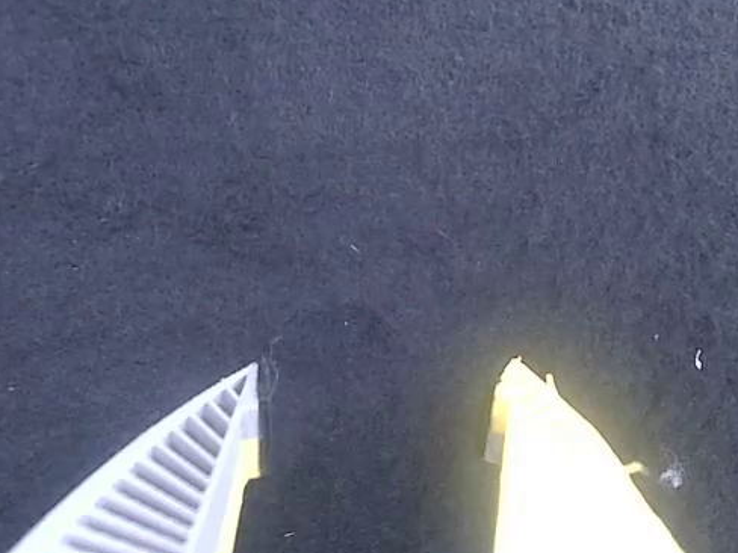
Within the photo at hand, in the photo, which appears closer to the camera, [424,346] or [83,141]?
[83,141]

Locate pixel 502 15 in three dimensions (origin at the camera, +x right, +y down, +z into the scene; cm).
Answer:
(3.5, -6.8, 18.4)

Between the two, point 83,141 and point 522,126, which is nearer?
point 83,141

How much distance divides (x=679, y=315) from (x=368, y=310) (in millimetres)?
101

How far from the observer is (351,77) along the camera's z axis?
169 mm

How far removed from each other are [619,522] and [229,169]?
0.11m

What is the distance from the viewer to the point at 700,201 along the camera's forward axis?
213 mm

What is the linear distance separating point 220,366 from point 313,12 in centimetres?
8.7

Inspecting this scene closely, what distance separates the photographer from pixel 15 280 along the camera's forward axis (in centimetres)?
14.3

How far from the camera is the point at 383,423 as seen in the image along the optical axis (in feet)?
0.58

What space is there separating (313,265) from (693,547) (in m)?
0.15

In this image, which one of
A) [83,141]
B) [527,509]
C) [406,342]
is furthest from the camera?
[406,342]

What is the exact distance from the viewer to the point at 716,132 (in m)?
0.21

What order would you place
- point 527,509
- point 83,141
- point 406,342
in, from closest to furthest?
point 527,509
point 83,141
point 406,342

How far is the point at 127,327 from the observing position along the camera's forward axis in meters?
0.15

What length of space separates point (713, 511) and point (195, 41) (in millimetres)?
205

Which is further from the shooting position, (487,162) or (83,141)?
(487,162)

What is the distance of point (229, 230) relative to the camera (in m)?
0.16

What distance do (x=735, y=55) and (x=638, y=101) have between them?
41 millimetres

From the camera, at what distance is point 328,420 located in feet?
0.56

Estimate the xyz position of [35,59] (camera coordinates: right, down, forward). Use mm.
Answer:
(-70, -45, 143)

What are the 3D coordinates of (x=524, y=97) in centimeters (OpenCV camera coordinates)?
(4.1, -4.8, 18.7)

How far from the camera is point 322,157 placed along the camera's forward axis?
16.7 centimetres
